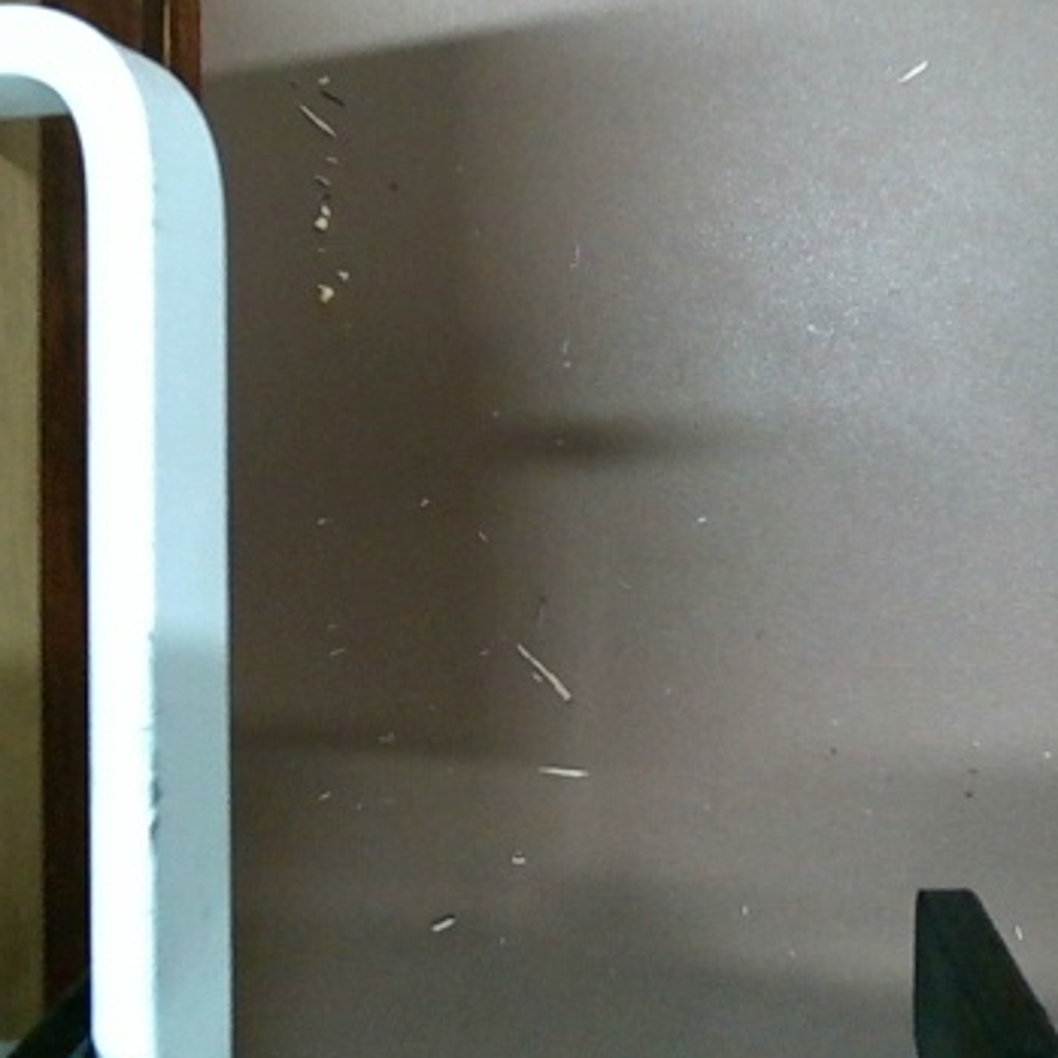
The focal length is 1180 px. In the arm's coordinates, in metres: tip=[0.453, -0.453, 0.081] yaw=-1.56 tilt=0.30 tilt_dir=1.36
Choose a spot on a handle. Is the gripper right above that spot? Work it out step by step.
Handle: at (7, 62)
Spot straight below the gripper: (730, 760)
Gap right in the image ≈ -0.037 m
Gap up in the image ≈ 0.106 m
Image right, in the arm's axes = (cos(yaw), sin(yaw)) = (cos(-1.56), sin(-1.56)) = (0.011, -1.000)
Image up, in the arm's axes = (-sin(yaw), cos(yaw)) = (1.000, 0.011)
Move = gap right × image right + gap up × image up = -0.037 × (0.011, -1.000) + 0.106 × (1.000, 0.011) = (0.106, 0.038) m
Goal = tip + move = (0.453, -0.453) + (0.106, 0.038) = (0.559, -0.415) m
Distance to move = √(0.106² + 0.038²) = 0.113 m
Lined up (within 0.02 m)? 0.113 ≥ 0.02, so no
